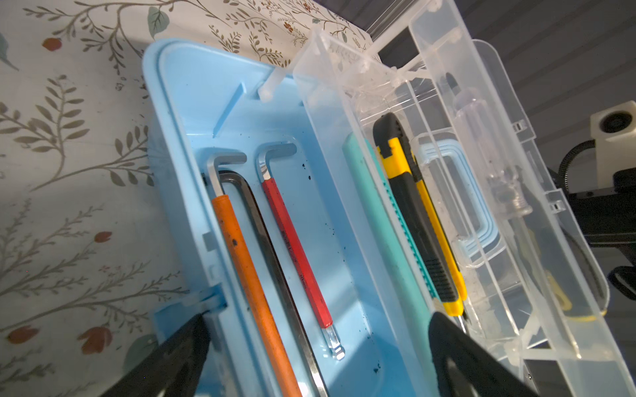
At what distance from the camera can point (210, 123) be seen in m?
0.167

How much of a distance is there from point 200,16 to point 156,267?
0.218 m

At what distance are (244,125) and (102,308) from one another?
13.9 centimetres

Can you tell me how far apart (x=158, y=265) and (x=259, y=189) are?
0.084 m

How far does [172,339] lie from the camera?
0.077 m

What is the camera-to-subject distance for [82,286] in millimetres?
110

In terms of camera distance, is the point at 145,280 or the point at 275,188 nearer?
the point at 145,280

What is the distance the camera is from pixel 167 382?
0.229 feet

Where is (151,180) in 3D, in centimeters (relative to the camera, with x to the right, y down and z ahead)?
(-10.8, -1.1, 14.4)

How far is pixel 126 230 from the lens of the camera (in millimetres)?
128

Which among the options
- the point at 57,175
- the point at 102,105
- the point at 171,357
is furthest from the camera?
the point at 102,105

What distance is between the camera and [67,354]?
0.101 m

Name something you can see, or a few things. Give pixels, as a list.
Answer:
- teal cutter [378, 223]
- clear tray [330, 113]
- yellow-black cutter [409, 206]

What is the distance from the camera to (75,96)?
0.433ft

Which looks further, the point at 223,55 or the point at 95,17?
the point at 95,17

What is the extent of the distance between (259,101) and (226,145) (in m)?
0.042

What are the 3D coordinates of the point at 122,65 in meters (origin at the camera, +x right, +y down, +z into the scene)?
(-0.136, -0.086, 0.154)

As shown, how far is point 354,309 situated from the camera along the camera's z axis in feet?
0.669
